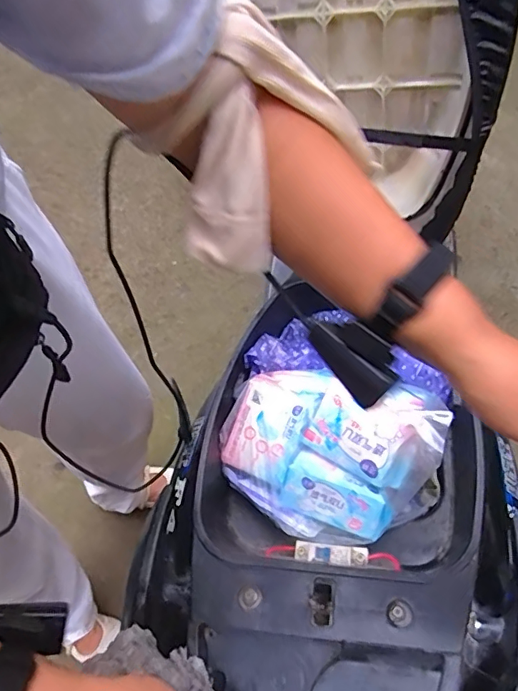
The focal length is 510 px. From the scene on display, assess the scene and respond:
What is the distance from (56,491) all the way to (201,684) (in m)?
0.909

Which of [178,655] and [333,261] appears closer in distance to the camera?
[333,261]

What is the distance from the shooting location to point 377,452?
54.0 cm

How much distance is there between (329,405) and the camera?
1.906 feet

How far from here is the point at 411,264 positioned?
1.035 ft

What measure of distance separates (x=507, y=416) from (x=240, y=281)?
1224 mm

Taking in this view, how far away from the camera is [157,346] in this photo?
141.1 centimetres

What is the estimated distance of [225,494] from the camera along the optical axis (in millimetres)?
625

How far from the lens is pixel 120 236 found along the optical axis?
5.150 feet

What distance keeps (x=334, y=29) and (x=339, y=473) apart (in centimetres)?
54.0

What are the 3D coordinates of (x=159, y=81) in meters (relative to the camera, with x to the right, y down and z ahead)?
(-0.052, -0.139, 0.278)

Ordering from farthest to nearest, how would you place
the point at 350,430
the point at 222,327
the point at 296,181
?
1. the point at 222,327
2. the point at 350,430
3. the point at 296,181

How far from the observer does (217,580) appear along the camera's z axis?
488 mm

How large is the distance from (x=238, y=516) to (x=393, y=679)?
0.918ft

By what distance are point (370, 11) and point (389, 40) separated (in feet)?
0.124

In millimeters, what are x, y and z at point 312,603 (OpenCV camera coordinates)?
(51, 246, 468)

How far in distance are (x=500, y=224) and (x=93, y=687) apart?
1.613 m

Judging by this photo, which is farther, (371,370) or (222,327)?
(222,327)

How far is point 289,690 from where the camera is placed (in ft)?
1.395

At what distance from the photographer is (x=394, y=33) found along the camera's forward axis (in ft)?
1.941

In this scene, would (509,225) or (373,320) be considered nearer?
(373,320)

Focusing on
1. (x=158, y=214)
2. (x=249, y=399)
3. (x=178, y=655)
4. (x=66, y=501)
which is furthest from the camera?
(x=158, y=214)

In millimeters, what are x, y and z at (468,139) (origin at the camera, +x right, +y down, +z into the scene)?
(254, -248, 608)
